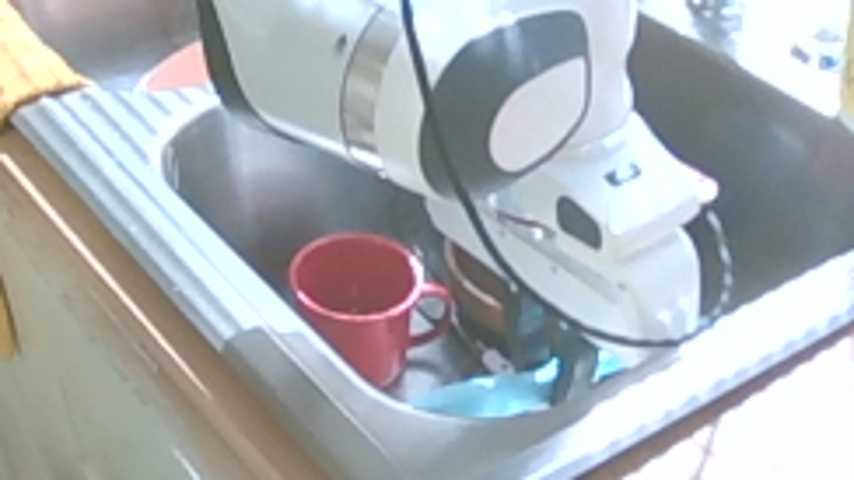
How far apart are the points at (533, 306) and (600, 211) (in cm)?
14.0
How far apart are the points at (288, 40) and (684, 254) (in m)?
0.230
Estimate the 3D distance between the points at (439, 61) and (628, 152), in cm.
15.8
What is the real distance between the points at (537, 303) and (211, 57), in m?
0.255
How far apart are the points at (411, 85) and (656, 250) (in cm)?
17.7
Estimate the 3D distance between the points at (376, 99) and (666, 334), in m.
0.212
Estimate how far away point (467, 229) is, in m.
0.822
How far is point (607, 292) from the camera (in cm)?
73.1
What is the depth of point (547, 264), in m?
0.766
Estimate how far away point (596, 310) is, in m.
0.745
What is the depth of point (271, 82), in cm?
64.2
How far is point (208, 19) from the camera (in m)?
0.648
